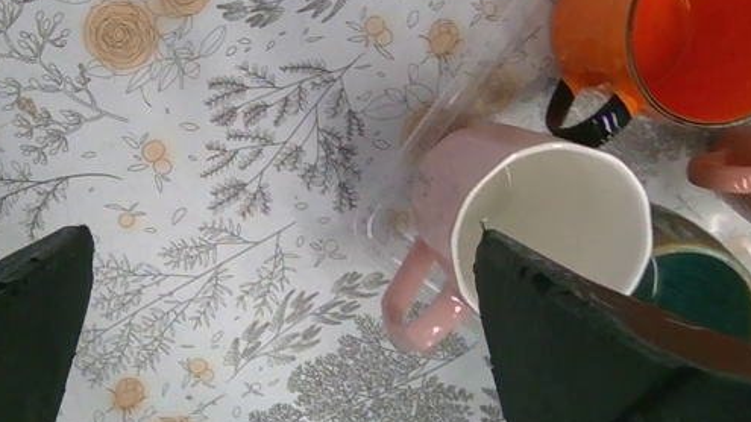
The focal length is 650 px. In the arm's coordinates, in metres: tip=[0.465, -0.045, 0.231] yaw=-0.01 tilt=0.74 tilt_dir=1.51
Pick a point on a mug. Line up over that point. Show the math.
Mug: pixel (568, 211)
Spot straight below the gripper: (264, 138)
Offset right in the image ≈ 0.140 m
Offset up in the image ≈ -0.027 m
Image right, in the arm's axes = (cos(yaw), sin(yaw)) = (cos(-0.01), sin(-0.01)) = (1.000, -0.010)
Image up, in the arm's axes = (-sin(yaw), cos(yaw)) = (0.010, 1.000)
Move = offset right × image right + offset up × image up = 0.140 × (1.000, -0.010) + (-0.027) × (0.010, 1.000) = (0.140, -0.028) m
Target = tip + move = (0.465, -0.045) + (0.140, -0.028) = (0.605, -0.073) m
Distance to move = √(0.140² + (-0.028)²) = 0.143 m
Lined up before the move (within 0.02 m)? 0.143 ≥ 0.02, so no
